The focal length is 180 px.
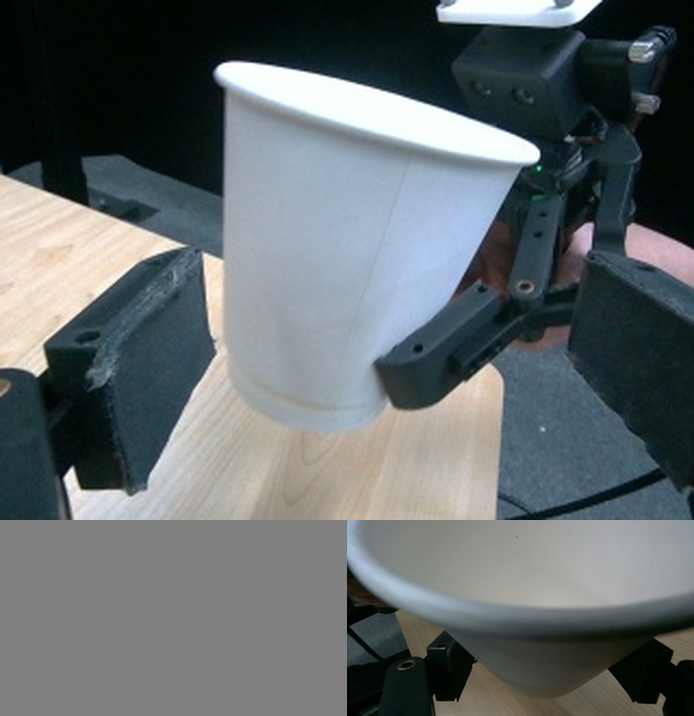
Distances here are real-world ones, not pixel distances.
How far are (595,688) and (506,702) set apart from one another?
124 mm

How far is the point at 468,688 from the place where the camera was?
276mm

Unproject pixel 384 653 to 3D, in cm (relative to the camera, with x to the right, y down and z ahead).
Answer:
(-92.9, 24.5, 120.6)

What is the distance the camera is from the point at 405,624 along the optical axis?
16.42 inches

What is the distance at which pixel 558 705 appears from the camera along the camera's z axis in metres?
0.235

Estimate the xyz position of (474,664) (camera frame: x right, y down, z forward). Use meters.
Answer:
(-0.077, 0.080, 0.303)

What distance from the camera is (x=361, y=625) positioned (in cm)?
148.9

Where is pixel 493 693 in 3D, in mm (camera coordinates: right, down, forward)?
(-39, 112, 264)

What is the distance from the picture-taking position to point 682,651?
9.98 inches

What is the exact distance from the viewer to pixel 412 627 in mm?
404

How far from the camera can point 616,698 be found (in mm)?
228

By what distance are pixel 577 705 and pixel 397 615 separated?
46.1cm

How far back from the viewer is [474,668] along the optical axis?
0.980ft

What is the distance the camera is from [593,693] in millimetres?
238

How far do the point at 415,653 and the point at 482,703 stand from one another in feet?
0.609

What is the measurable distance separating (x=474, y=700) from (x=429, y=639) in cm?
17.9
